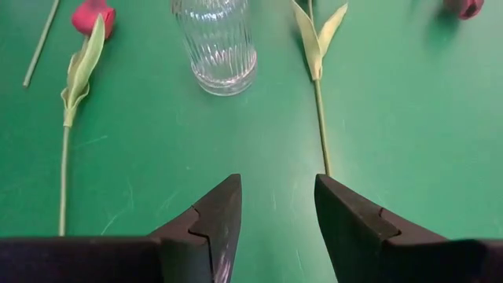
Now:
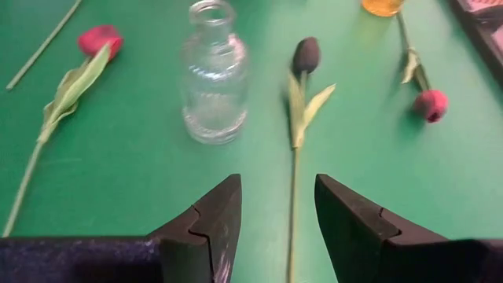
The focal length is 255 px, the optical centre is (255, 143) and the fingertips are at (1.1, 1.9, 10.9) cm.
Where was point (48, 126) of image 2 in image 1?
[68, 111]
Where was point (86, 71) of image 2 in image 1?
[88, 50]
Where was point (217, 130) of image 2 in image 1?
[230, 79]
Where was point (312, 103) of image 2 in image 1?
[325, 28]
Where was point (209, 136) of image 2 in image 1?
[224, 86]
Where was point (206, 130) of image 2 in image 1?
[219, 81]
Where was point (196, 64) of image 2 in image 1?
[190, 6]
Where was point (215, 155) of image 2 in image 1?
[234, 105]
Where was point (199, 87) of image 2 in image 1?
[199, 32]
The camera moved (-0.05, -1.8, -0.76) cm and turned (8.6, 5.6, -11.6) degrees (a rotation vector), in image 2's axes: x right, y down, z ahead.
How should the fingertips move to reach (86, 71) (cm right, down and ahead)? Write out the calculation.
In image 1: (88, 50)
Lens distortion: small, but the parallax is too slight for a reliable depth
Depth by eye ≈ 25.6 cm
Right of the camera = (x − centre x) × depth ÷ focal length = (86 − 255) × 25.6 ÷ 255 = -17.0 cm
Down from the camera = (y − centre y) × depth ÷ focal length = (71 − 143) × 25.6 ÷ 255 = -7.2 cm
From the fingertips = (right, down, depth) − fingertips = (-17.0, -7.2, 25.6) − (1.1, 1.9, 10.9) = (-18.1, -9.1, 14.7) cm
Between the fingers? no
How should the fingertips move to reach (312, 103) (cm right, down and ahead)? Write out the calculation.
In image 1: (325, 28)
Lens distortion: small
Corrected for the turn = (325, 28) rotated by (-8.6, -5.6, 11.6) degrees = (312, 86)
Disparity in y = 86 − 103 = -17 px
Pixels from centre = 86 − 143 = -57 px
Depth = (focal length × move down − pixels from centre × move ahead) ÷ disparity = (255 × (-1.8) − (-57) × (-0.76)) ÷ (-17) = (-459 − 43.32) ÷ (-17) = -502.32 ÷ (-17) = 29.5 cm
Right of the camera = (x − centre x) × depth ÷ focal length = (312 − 255) × 29.5 ÷ 255 = 6.6 cm
Down from the camera = (y − centre y) × depth ÷ focal length = (103 − 143) × 29.5 ÷ 255 = -4.6 cm
From the fingertips = (right, down, depth) − fingertips = (6.6, -4.6, 29.5) − (1.1, 1.9, 10.9) = (5.5, -6.5, 18.6) cm
Between the fingers? no
